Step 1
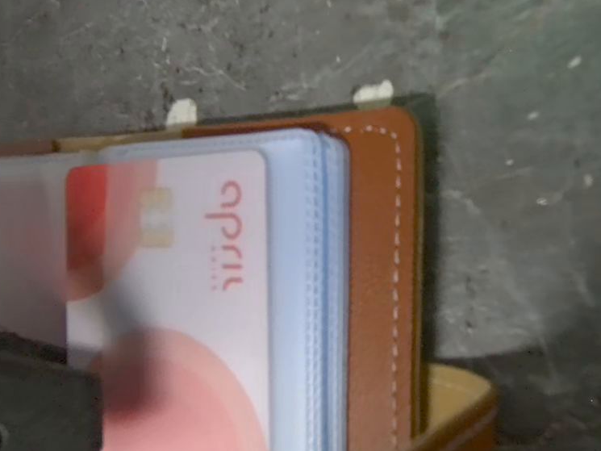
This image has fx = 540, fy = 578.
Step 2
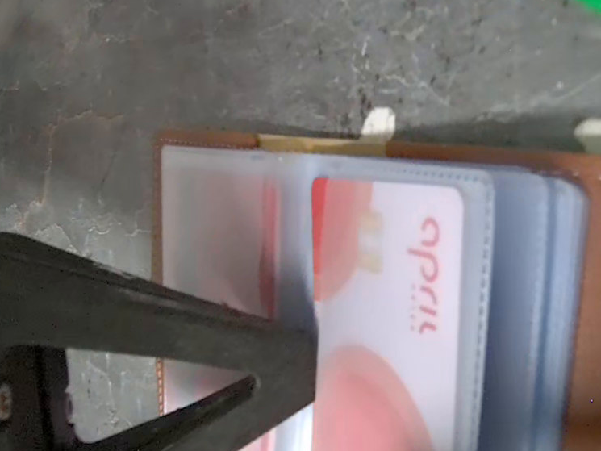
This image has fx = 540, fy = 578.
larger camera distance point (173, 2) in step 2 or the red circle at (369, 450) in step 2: point (173, 2) in step 2
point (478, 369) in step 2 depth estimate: 8.5 centimetres
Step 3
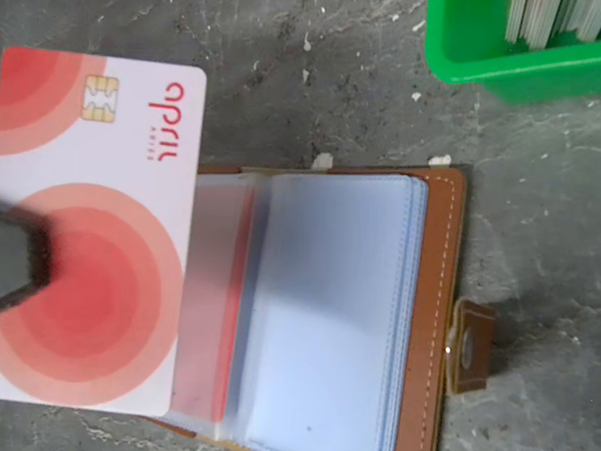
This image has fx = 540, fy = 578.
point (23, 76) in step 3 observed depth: 16.1 centimetres
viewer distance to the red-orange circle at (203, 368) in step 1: 11.0 centimetres
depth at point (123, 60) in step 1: 14.6 centimetres
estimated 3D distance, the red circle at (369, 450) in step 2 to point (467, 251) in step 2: 4.7 centimetres
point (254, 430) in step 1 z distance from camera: 10.3 centimetres
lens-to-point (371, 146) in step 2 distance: 12.5 centimetres
